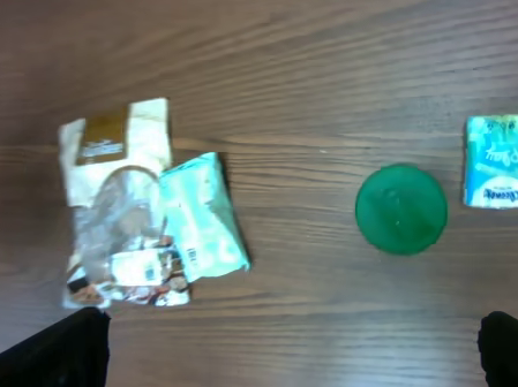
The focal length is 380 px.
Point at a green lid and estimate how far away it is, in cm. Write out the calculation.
Pixel: (400, 200)
Edges: (355, 209), (447, 209)
Apparent span = 447 - 355 = 92 px
True span ≈ 6.3 cm
Distance = focal length * true span / apparent span = 380 * 6.3 / 92 = 26.0 cm
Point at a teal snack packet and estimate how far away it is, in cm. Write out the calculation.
Pixel: (503, 136)
Edges: (500, 209), (502, 115)
Apparent span = sqrt((502 - 500)^2 + (209 - 115)^2) = 94 px
True span ≈ 7.4 cm
Distance = focal length * true span / apparent span = 380 * 7.4 / 94 = 29.9 cm
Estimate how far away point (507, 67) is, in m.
0.312
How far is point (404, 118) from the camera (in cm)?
33.9
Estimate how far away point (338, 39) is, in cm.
35.3
